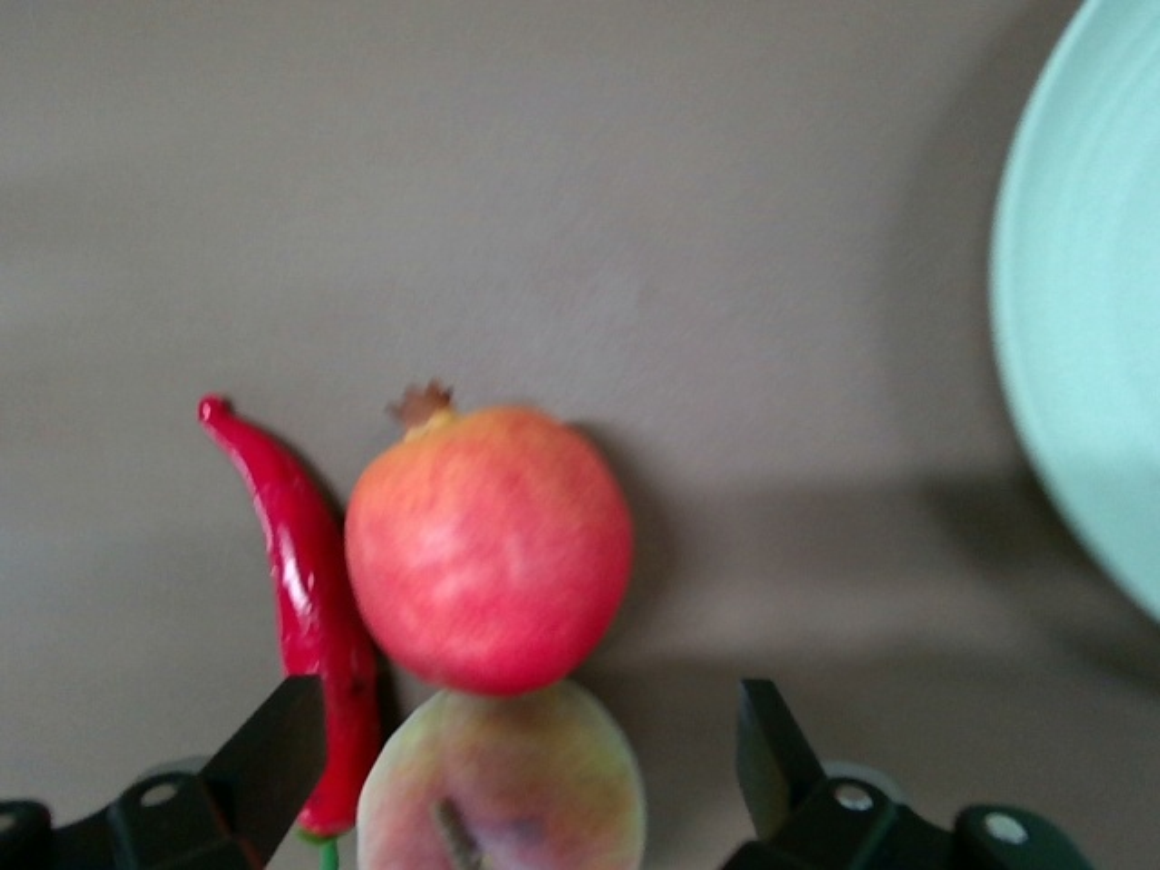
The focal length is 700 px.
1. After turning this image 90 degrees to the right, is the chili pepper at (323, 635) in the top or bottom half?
Top.
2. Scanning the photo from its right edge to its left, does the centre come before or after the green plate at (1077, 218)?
After.
